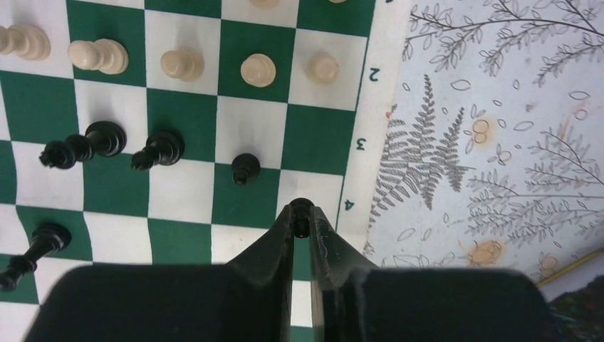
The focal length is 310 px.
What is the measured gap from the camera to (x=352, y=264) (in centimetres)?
7.9

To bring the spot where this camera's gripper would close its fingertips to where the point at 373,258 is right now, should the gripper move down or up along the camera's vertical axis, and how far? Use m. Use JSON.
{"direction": "down", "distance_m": 0.036}

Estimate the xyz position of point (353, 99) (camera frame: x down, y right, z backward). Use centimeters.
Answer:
(-4.0, 2.6, -16.4)

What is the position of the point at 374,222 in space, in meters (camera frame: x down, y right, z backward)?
(0.029, 0.043, -0.189)

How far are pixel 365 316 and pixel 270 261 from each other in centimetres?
5.3

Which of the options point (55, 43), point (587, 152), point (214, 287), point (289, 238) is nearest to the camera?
point (214, 287)

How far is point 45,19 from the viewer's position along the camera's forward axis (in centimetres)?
14.9

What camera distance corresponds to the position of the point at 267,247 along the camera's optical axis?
91 millimetres

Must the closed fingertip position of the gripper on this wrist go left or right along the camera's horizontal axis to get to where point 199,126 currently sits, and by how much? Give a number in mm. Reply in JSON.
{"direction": "left", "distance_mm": 56}

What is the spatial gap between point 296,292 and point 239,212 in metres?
0.095

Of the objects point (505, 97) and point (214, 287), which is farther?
point (505, 97)

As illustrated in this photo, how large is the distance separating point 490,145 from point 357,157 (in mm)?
77

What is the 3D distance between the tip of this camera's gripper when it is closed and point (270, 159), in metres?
0.041

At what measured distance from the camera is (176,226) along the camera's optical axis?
18.4cm

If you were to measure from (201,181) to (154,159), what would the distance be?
0.034 metres

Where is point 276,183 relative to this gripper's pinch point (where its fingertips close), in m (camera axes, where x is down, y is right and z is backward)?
(-0.013, -0.015, -0.029)

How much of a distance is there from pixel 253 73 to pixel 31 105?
12.1cm

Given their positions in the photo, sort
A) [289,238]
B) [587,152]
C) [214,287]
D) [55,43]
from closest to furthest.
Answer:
[214,287]
[289,238]
[55,43]
[587,152]

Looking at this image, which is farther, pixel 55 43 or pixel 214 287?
pixel 55 43

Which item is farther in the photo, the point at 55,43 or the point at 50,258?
the point at 50,258

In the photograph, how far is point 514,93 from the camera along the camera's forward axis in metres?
0.166

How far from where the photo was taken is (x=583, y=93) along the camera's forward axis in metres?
0.167

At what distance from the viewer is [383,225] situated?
190mm

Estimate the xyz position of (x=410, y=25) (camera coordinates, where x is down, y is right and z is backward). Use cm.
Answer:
(-7.5, 5.3, -15.5)

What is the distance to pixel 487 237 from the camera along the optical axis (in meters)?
0.194

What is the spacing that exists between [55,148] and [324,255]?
0.406ft

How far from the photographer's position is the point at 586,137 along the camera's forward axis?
17.5 centimetres
